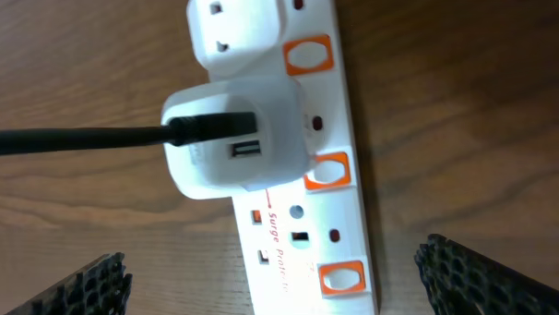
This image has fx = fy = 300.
**Question:** how far left-right is the socket seen at 282,255 relative to the hand
In cm, please. A rough figure will do.
**Answer:** Right 1 centimetre

**Question:** Is the fingertip distance to the white adapter seen at 284,135 shorter than 2.3 centimetres?
**Answer:** Nope

**Question:** How far must the end effector move forward until its tips are level with the socket seen at 282,255, in cm? A rough figure will do.
**Answer:** 5 centimetres

